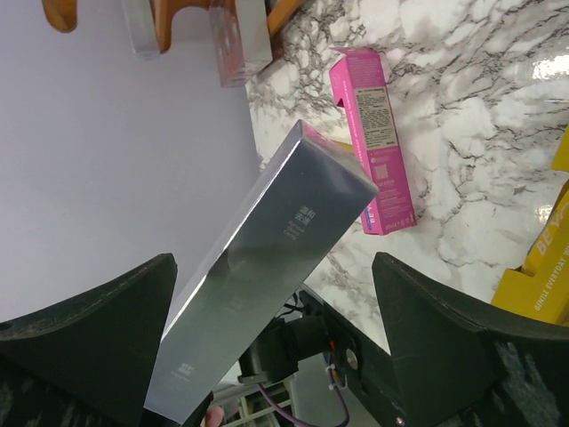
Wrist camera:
Prompt: For reaching the long silver-grey toothpaste carton at [313, 190], does the pink carton at [358, 79] go up or down in the picture?
[1] down
[2] up
Response: 1

Prompt: As seen in the frame, on which horizontal side of the fingertips is the pink carton at [358, 79]?
[1] left
[2] right
Response: 2

Prompt: i'm wondering: would 300 millimeters forward take the fingertips past the pink carton at [358, 79]?
[1] Yes
[2] No
Response: 1

Prompt: If the gripper moves right, does it get farther from the long silver-grey toothpaste carton at [313, 190]?
[1] Yes
[2] No
Response: 2

Prompt: Imagine the robot picked up the pink carton at [358, 79] and placed it at the long silver-grey toothpaste carton at [313, 190]. Would it have moved the object closer to the camera or farther from the camera?
[1] closer
[2] farther
Response: 1

